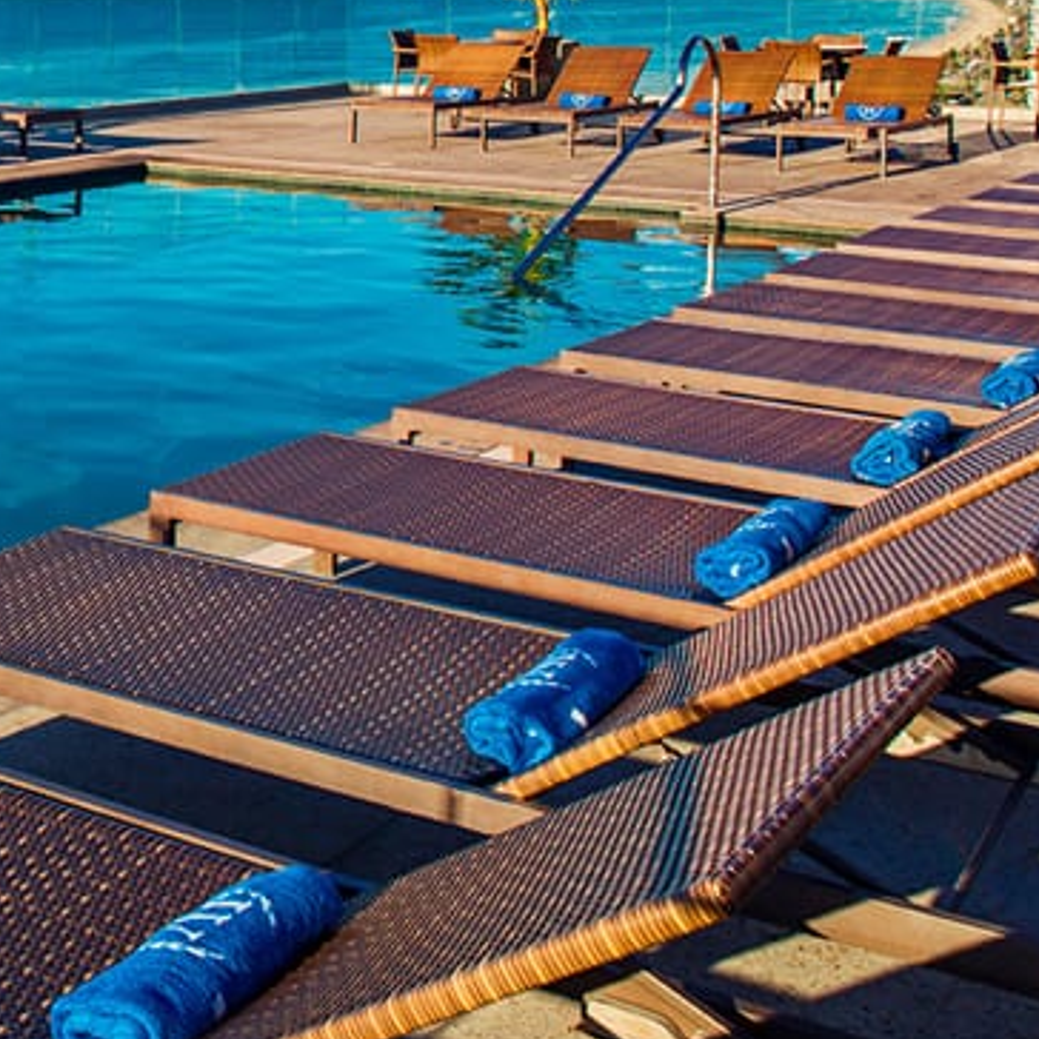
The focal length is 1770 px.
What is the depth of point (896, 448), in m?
3.96
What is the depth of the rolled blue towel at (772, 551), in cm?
325.9
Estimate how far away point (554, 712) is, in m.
2.61
